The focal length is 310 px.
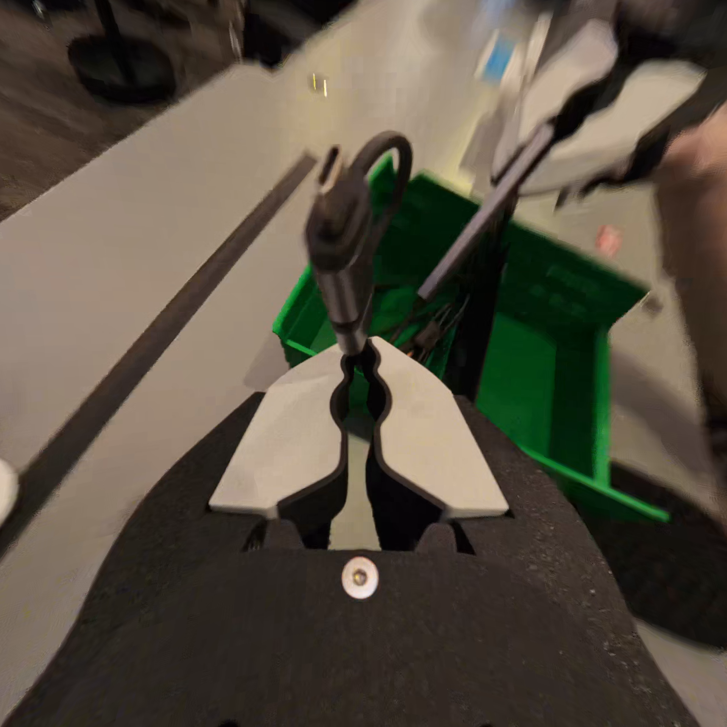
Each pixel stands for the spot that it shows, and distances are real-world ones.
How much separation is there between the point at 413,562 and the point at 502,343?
340 millimetres

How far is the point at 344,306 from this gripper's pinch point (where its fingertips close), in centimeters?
7.7

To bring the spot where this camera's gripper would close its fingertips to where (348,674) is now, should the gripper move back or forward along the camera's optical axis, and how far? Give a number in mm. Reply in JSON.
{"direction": "back", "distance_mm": 104}

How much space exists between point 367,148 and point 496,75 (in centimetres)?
95.2

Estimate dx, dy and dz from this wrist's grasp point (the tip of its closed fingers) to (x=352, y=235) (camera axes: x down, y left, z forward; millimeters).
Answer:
(-14, 1, -90)

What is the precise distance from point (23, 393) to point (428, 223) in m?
0.364

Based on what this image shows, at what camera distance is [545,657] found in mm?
42

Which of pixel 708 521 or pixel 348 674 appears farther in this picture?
pixel 708 521

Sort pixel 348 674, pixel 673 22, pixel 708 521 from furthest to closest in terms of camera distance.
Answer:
pixel 708 521 > pixel 673 22 > pixel 348 674

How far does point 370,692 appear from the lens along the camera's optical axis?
1.52 inches

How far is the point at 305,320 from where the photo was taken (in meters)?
0.236

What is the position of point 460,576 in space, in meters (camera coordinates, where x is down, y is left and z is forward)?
(0.035, -0.016, 0.050)

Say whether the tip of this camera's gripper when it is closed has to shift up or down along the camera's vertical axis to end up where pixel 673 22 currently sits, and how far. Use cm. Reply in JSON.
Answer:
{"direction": "up", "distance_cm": 16.1}

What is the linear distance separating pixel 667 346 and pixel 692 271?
24.2 cm

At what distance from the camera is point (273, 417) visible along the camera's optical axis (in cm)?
8.6

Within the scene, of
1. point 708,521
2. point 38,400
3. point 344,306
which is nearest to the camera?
point 344,306

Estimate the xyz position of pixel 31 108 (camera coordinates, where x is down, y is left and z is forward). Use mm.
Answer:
(-974, 1267, 1163)

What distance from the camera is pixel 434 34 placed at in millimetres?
724

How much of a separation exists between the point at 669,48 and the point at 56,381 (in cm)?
43.1

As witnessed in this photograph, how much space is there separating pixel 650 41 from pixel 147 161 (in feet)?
1.383

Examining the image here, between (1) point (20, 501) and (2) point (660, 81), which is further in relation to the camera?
(1) point (20, 501)

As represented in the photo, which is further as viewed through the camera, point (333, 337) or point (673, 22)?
point (333, 337)

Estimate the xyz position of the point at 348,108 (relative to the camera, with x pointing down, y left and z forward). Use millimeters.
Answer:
(-431, 25, 515)

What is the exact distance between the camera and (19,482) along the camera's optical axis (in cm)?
20.4

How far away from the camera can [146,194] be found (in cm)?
31.2

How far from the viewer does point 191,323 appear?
273mm

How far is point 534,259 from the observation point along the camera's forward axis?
30.1 centimetres
